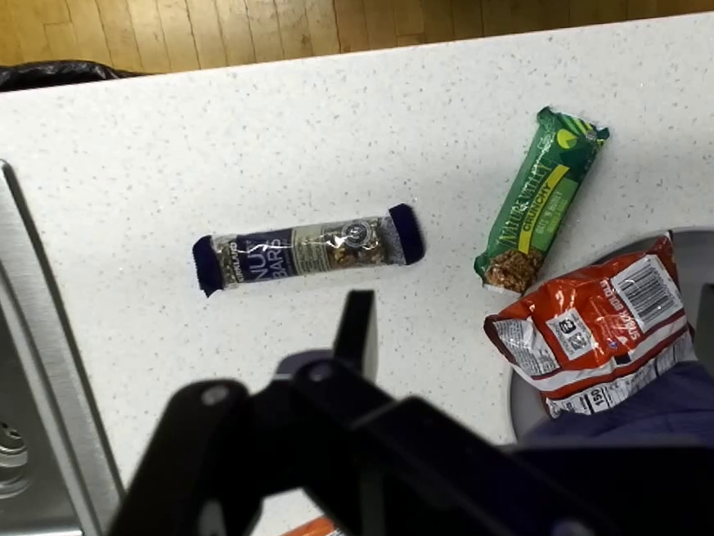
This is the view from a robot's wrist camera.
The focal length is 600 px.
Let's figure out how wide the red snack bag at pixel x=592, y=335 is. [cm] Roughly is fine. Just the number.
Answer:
11
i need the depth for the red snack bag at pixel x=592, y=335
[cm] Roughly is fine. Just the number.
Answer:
38
